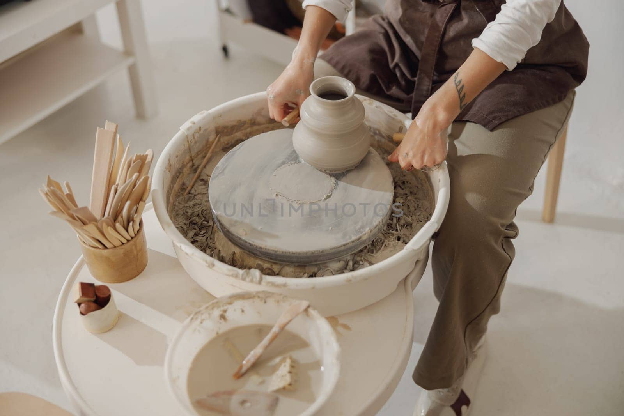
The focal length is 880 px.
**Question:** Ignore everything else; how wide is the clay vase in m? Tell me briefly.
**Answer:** The clay vase measures 0.12 metres across.

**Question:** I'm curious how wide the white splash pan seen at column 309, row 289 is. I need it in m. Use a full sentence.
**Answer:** Width-wise, the white splash pan seen at column 309, row 289 comes in at 0.45 metres.

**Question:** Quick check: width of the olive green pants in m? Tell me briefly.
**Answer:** In reality, the olive green pants are 0.43 metres wide.

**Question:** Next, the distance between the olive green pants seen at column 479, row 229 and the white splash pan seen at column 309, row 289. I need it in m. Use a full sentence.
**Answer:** The olive green pants seen at column 479, row 229 and the white splash pan seen at column 309, row 289 are 0.31 metres apart.

